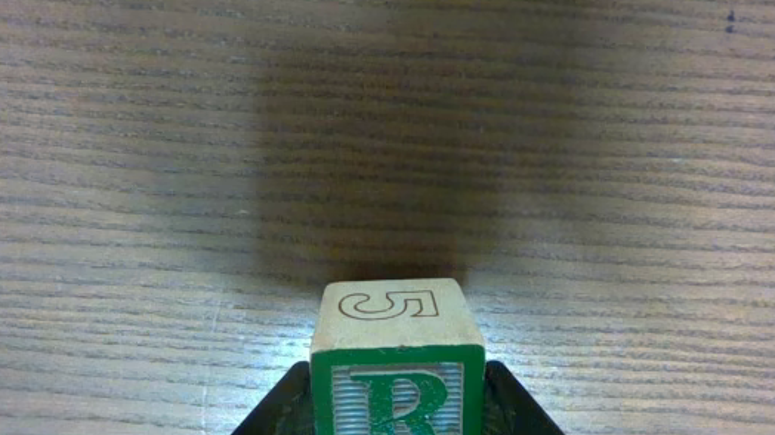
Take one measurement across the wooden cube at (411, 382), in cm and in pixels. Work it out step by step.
Real span: about 3.0 cm
Edges: (311, 382), (482, 382)
Span in pixels = 482 - 311 = 171 px
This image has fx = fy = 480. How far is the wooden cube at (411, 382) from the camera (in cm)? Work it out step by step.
Distance = focal length * real span / span in pixels = 480 * 3.0 / 171 = 8.4 cm
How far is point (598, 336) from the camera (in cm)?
12.1
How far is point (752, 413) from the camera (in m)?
0.13
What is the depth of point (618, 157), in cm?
11.1
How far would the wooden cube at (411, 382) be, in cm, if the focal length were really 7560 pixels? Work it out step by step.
Distance = focal length * real span / span in pixels = 7560 * 3.0 / 171 = 132.6 cm
